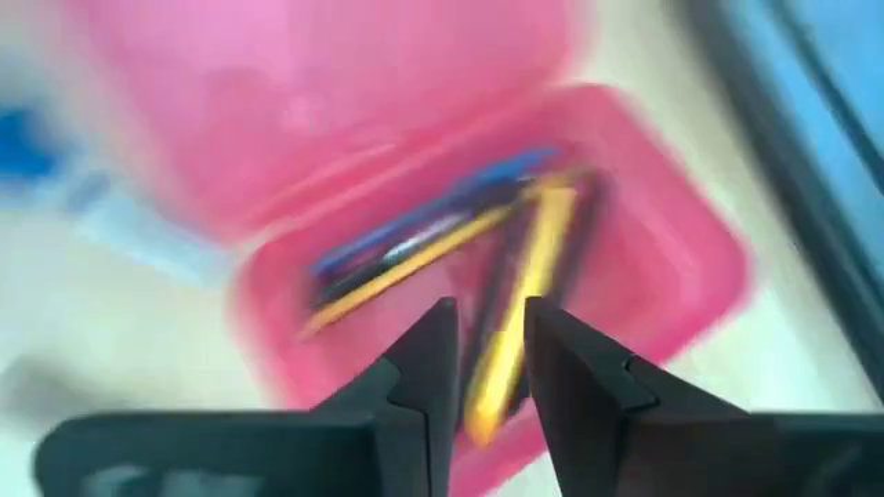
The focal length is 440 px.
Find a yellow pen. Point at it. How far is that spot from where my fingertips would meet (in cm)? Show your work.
Where the fingertips would meet: at (484, 321), depth ≈ 10.9 cm
Yellow pen: at (499, 370), depth ≈ 20.2 cm
Ahead = object depth - fingertip depth = 20.2 - 10.9 = 9.3 cm
Right of the fingertips ≈ 1.6 cm
Down from the fingertips ≈ 3.8 cm
Total distance = sqrt(ahead^2 + right^2 + down^2) = sqrt(9.3^2 + 1.6^2 + 3.8^2) = 10.2 cm
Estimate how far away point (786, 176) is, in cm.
26.5
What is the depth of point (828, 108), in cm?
27.4
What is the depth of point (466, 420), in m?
0.196
